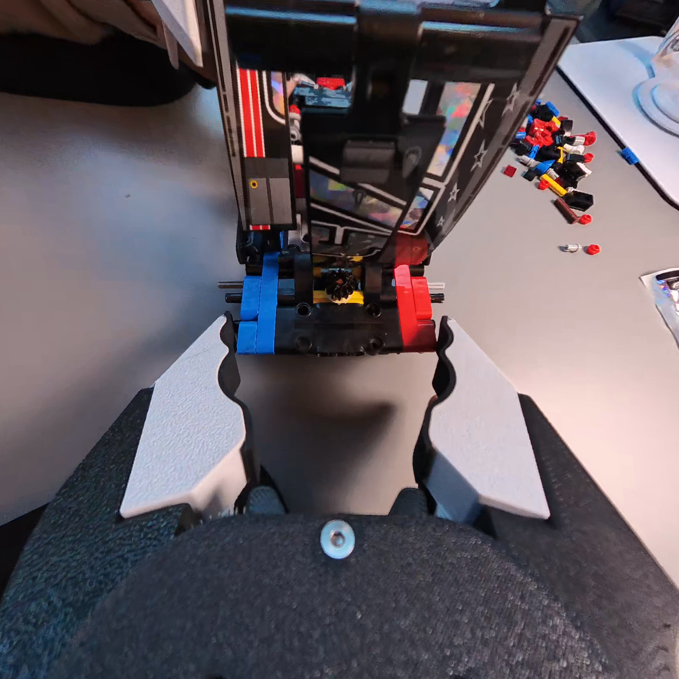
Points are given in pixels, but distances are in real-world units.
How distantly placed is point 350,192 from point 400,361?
0.111 meters

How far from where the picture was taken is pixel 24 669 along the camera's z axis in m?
0.039

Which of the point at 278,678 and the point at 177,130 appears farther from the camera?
the point at 177,130

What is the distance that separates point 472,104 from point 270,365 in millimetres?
144

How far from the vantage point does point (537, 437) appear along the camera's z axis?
2.85 inches

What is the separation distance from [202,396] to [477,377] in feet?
0.279

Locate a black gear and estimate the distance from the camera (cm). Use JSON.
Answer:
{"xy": [340, 284], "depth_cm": 13.1}

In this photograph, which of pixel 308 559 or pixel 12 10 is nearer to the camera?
pixel 308 559

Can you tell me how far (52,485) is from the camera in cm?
14.1

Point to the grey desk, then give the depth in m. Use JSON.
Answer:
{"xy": [110, 220], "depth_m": 0.194}

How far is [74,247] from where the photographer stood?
18.5 centimetres

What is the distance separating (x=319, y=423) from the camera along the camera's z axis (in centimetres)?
16.0

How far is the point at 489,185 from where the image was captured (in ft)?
0.755

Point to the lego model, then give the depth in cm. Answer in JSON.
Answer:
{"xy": [330, 323], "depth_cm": 13.2}

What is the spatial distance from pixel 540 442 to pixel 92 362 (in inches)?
8.32

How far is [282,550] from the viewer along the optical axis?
0.048 metres

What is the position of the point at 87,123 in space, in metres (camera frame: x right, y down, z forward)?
(-0.196, -0.168, 0.221)

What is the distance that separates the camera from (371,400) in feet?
0.545

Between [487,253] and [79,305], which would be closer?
[79,305]

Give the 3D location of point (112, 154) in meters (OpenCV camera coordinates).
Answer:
(-0.170, -0.138, 0.213)
